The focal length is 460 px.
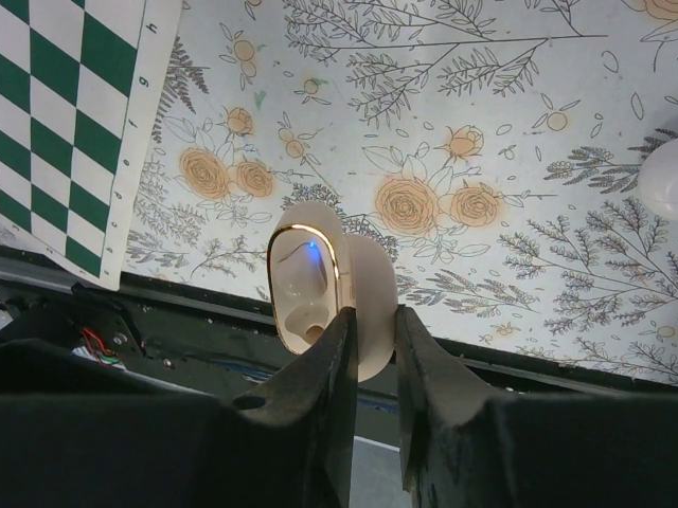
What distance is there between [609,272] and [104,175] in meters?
0.365

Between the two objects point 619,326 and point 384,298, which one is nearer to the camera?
point 384,298

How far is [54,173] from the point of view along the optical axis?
15.50 inches

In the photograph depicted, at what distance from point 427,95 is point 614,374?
0.221 m

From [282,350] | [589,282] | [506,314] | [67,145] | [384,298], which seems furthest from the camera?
[282,350]

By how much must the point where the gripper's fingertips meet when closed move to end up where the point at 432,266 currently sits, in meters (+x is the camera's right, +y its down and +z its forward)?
(0.050, -0.012, 0.149)

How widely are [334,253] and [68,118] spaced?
0.300 m

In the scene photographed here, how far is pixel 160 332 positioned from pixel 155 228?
14.2 cm

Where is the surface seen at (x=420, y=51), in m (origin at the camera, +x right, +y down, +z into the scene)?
(0.040, -0.100, 0.224)

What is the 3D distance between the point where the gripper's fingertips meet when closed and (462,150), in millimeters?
134

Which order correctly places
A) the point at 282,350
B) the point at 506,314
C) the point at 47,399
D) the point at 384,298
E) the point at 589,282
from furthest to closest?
the point at 282,350 → the point at 506,314 → the point at 589,282 → the point at 384,298 → the point at 47,399

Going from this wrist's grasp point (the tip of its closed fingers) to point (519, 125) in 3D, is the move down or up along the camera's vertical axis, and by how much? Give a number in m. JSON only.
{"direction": "up", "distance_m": 0.085}

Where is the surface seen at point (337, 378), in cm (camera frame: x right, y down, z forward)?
(0.0, 2.3, 8.6)

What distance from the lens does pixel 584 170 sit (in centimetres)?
22.3

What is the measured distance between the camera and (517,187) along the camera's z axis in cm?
24.3

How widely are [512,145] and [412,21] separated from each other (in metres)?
0.079

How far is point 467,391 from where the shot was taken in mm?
76

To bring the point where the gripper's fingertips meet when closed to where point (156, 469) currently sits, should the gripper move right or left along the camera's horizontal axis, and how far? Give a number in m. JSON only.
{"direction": "left", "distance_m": 0.025}

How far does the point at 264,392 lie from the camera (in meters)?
0.080

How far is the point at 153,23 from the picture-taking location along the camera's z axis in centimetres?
27.5

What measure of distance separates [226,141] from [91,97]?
0.343 ft

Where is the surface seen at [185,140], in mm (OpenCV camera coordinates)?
(-102, -77, 319)

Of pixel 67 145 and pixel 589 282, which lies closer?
pixel 589 282

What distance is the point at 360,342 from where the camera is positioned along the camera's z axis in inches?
5.63

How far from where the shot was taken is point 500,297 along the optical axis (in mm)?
290

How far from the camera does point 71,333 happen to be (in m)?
0.521
